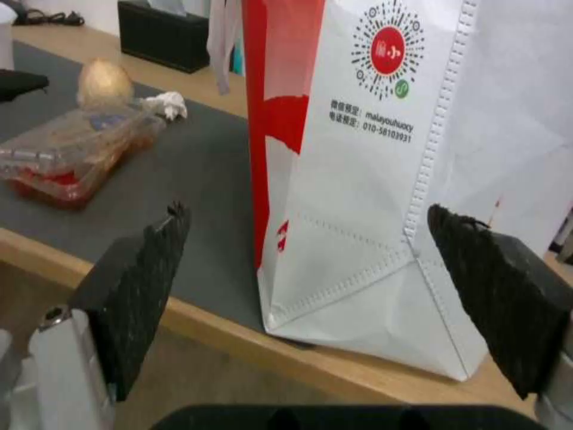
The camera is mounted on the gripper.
Question: Answer this for the image: the tray at [78, 156] closer to the camera than the surface at [351, 103]?
Answer: no

Question: The surface at [384, 262] or the surface at [21, 254]: which one is farther away from the camera?
Answer: the surface at [21, 254]

Question: The surface at [164, 199] — depth in cm?
Answer: 38 cm

Question: dist the surface at [364, 180] to the tray at [78, 156] in cm?
Answer: 34 cm

Question: The surface at [534, 294] vs the surface at [364, 180], which is nearer the lens?
Answer: the surface at [534, 294]

Question: The surface at [384, 262] and the surface at [21, 254]: distance in cm?
Answer: 35 cm

Question: Measure the surface at [351, 103] to the surface at [534, 294], straight line. In cm, please.
Answer: 14 cm

